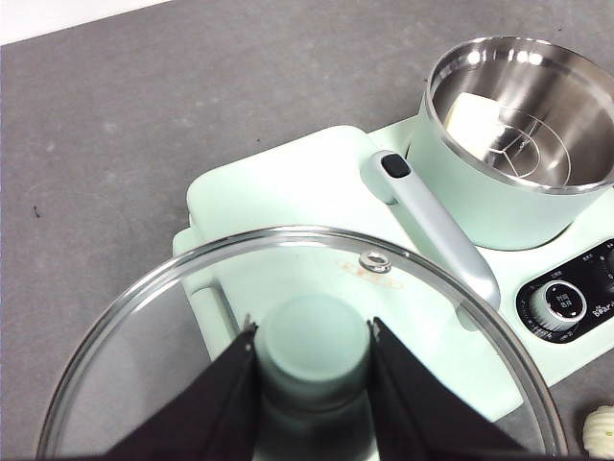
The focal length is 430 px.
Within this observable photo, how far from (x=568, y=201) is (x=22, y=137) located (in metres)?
0.530

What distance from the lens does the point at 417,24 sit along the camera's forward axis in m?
0.600

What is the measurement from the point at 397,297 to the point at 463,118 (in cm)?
21.9

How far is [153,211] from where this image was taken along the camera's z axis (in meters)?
0.435

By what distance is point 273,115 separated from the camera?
1.661 feet

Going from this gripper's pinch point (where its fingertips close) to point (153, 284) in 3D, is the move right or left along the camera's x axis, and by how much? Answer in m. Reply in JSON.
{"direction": "left", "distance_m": 0.063}

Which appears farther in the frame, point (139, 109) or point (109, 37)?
point (109, 37)

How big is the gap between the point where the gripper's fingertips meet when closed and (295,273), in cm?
8.0

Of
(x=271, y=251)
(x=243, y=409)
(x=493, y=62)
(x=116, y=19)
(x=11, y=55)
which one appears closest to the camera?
(x=243, y=409)

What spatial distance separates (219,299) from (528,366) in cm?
21.3

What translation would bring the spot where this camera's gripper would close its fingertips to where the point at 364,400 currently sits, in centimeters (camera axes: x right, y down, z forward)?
(1.1, 1.2, -1.5)

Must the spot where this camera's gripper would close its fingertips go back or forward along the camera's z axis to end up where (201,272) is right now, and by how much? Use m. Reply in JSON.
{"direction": "forward", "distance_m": 0.055}

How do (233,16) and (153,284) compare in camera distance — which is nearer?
(153,284)

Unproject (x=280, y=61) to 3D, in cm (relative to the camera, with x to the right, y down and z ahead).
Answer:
(-4.3, -21.5, 55.5)

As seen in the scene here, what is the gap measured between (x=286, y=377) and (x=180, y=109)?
46.8cm

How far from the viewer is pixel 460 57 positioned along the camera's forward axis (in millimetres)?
352

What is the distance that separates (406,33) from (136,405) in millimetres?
576

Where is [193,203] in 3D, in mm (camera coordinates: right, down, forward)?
(-94, -22, 340)

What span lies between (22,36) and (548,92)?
0.617 m

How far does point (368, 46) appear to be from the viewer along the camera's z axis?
1.880ft

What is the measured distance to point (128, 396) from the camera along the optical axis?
0.498 feet

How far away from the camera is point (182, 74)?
53.7 centimetres

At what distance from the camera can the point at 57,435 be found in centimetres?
13.1

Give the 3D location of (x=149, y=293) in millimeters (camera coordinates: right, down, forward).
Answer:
(-63, 24, 167)

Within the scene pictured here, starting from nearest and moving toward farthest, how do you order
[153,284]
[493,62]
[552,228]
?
1. [153,284]
2. [552,228]
3. [493,62]

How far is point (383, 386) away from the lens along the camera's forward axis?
8.9cm
